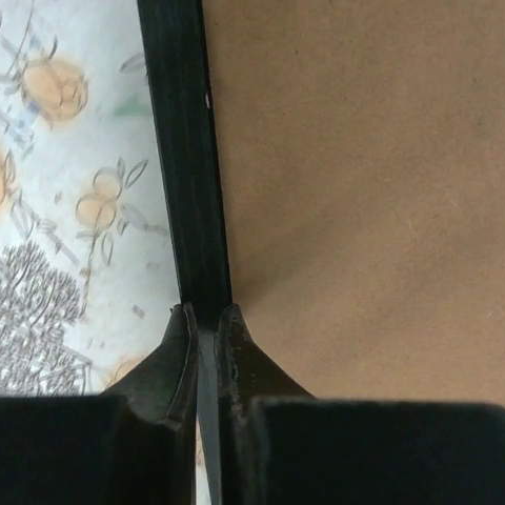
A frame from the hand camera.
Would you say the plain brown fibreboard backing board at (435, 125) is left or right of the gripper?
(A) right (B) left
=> (A) right
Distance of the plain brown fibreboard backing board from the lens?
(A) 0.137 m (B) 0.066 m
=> (A) 0.137 m
